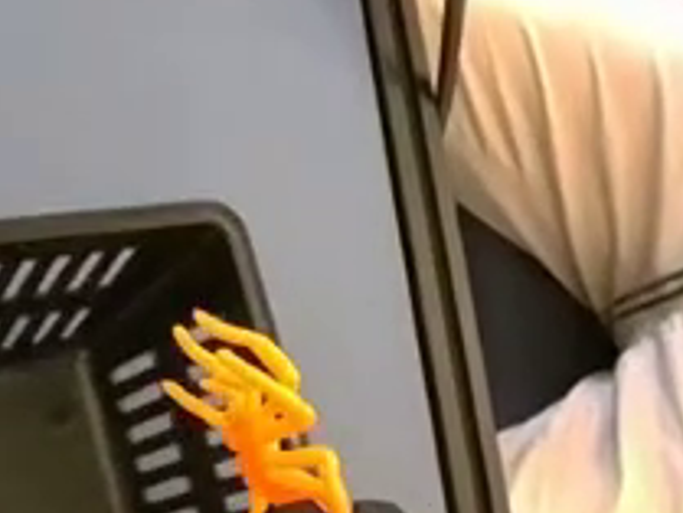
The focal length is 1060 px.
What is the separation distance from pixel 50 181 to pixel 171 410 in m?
0.067

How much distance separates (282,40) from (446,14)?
2.05 inches

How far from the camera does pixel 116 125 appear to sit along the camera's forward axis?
263 mm

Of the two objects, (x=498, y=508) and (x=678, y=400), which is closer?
(x=498, y=508)

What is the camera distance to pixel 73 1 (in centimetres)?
26.9

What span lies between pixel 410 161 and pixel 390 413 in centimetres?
7.8

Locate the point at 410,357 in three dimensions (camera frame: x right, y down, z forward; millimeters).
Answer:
(18, 29, 297)

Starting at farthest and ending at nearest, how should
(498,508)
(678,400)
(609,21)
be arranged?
(609,21) > (678,400) > (498,508)

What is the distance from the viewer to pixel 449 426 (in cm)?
29.6

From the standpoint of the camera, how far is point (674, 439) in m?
0.698

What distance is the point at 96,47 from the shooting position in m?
0.268

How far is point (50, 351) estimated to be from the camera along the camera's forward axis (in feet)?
0.735

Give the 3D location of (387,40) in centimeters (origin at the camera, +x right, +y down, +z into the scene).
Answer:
(1.2, -6.4, 33.2)

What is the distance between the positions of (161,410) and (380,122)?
0.137m

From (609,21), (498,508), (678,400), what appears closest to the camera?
(498,508)

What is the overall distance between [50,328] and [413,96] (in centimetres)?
15.5

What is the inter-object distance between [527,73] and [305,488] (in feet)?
2.219

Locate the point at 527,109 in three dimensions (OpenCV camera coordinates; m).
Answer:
(0.124, -0.098, 0.763)

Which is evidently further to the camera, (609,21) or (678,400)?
(609,21)

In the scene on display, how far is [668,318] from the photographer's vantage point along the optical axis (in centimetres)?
77.1

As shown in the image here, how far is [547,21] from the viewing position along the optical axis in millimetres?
756

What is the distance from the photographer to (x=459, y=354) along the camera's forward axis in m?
0.310
